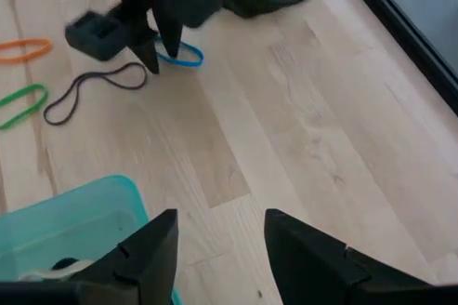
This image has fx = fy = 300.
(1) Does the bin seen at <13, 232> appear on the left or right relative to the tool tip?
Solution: left
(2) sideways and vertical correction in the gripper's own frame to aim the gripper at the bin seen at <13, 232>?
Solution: left by 16.3 cm and down by 8.4 cm
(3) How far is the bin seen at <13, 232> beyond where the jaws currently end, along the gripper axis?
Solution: 12.4 cm
